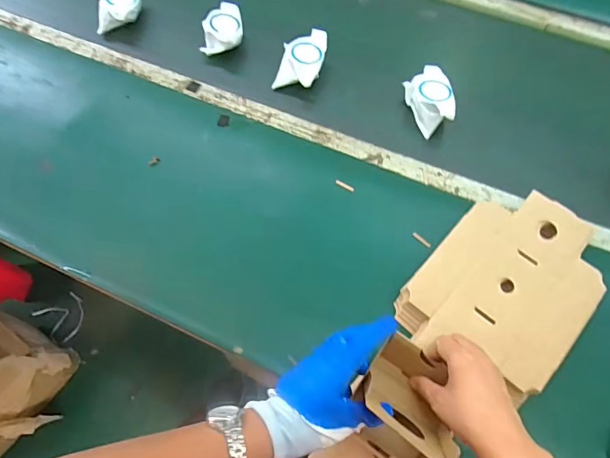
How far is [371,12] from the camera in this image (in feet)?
2.88

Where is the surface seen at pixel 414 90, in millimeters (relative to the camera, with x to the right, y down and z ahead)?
(184, -232, 721)

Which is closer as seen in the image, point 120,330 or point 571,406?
point 571,406

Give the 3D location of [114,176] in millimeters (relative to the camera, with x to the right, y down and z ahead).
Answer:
(-298, -82, 674)

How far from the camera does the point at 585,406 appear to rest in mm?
560

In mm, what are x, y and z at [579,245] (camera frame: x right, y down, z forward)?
(374, 23, 586)

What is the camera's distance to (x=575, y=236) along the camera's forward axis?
59.0cm

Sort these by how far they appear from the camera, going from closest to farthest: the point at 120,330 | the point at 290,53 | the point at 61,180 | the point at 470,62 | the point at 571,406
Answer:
the point at 571,406
the point at 61,180
the point at 290,53
the point at 470,62
the point at 120,330

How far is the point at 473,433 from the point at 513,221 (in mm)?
327

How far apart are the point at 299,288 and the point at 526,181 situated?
63.0 cm

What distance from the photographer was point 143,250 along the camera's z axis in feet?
2.00

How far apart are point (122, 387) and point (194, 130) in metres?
0.87

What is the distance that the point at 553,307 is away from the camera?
0.54 metres

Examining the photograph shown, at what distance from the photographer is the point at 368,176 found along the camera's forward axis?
67.8 cm

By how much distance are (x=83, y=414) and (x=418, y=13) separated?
51.71 inches

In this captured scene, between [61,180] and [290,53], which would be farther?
[290,53]

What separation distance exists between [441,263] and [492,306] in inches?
3.23

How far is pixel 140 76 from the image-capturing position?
0.77 metres

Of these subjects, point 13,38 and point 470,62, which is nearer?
point 13,38

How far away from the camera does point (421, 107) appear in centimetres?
71.4

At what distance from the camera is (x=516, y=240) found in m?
0.59

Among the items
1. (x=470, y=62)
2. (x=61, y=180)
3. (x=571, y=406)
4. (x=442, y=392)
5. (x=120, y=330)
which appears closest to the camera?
(x=442, y=392)

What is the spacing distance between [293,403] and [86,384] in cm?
108.3
